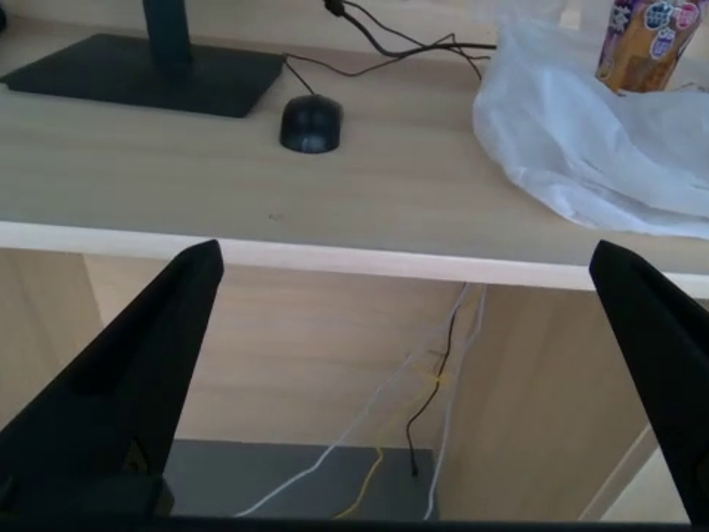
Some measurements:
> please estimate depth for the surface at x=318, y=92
50.3 cm.
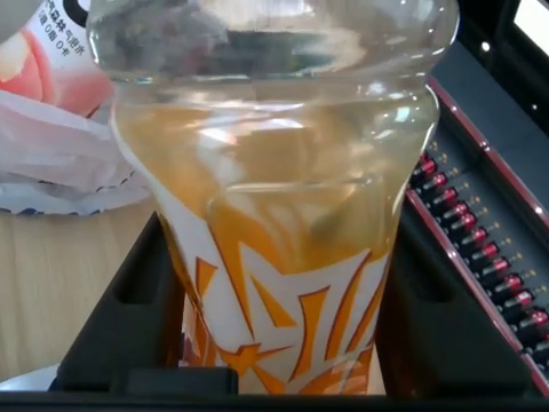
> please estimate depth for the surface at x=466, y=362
6.9 cm.
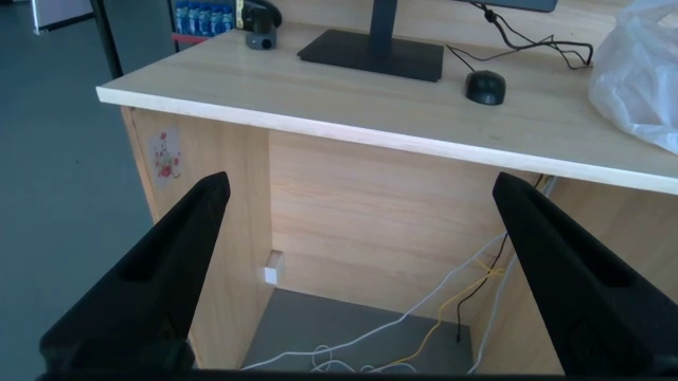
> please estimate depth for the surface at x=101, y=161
171.2 cm.
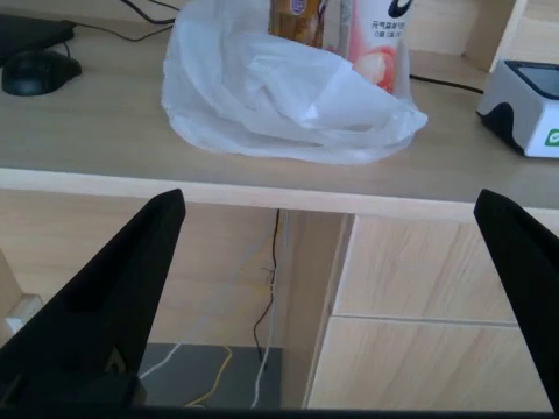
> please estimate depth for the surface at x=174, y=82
34.2 cm.
